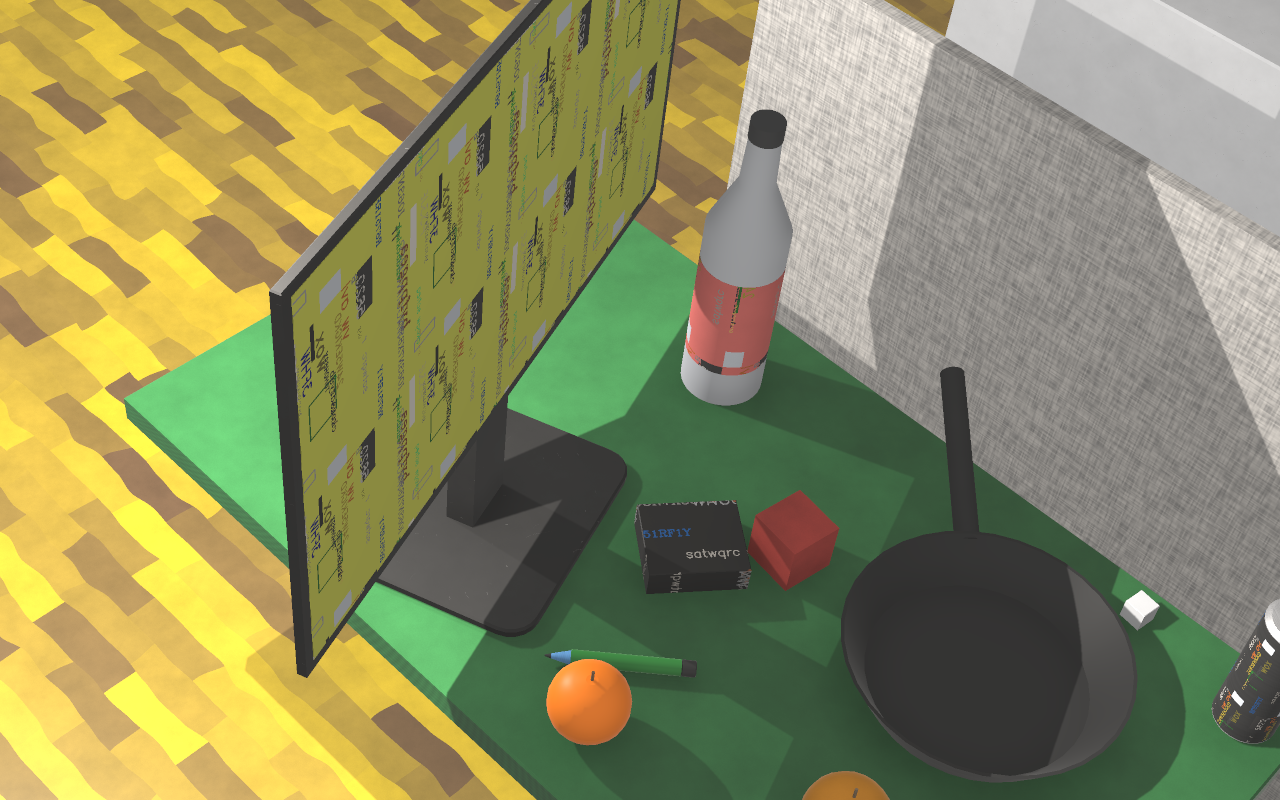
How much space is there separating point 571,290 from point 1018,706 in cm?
49.8

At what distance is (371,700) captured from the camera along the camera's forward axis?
2.464 metres

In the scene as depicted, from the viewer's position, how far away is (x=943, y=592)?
154.4 centimetres

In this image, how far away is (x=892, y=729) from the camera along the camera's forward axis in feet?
4.582

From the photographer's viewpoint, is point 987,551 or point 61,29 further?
point 61,29

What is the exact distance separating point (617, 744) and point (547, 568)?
171 millimetres

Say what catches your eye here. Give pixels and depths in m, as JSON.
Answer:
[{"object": "cube", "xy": [792, 540], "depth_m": 1.507}, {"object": "bottle", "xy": [740, 274], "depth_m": 1.552}]

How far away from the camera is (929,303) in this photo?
210.2cm

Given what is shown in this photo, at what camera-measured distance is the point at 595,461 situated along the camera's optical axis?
159.8 cm

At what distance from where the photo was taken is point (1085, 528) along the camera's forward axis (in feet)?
6.905

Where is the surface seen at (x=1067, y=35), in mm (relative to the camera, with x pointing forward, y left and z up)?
(3185, -748, 638)

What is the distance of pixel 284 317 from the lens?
1.003 m

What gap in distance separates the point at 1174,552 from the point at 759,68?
0.722 m

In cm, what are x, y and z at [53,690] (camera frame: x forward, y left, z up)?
(242.7, 78.2, -38.7)

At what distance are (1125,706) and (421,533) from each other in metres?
0.588

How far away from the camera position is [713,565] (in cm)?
151.0

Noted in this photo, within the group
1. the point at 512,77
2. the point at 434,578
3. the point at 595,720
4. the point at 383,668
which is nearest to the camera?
the point at 512,77
